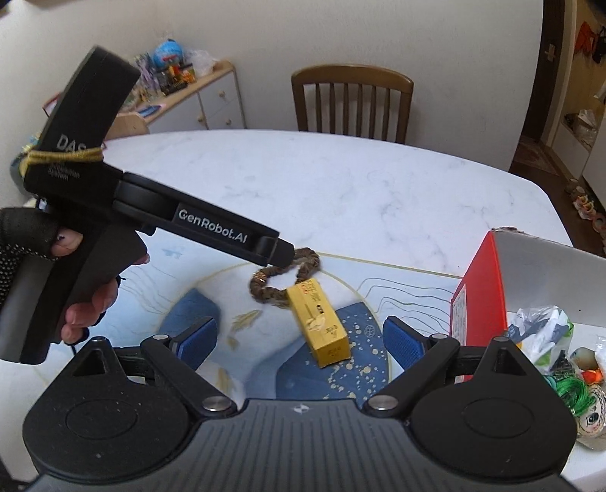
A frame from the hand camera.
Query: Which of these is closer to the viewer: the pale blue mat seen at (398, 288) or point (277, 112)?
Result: In this photo, of the pale blue mat seen at (398, 288) and point (277, 112), the one closer to the camera is the pale blue mat seen at (398, 288).
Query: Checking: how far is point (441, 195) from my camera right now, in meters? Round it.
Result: From where the picture was taken, point (441, 195) is about 0.39 m away.
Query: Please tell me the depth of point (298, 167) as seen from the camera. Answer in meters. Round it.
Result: From where the picture was taken, point (298, 167) is about 0.46 m away.
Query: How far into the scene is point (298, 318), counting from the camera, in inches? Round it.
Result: From the lens, point (298, 318) is about 10 in away.
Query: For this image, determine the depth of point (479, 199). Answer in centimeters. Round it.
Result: The distance between the lens and point (479, 199) is 38 cm.
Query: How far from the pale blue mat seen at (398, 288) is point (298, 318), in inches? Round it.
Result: The segment joining point (298, 318) and the pale blue mat seen at (398, 288) has a length of 5 in.
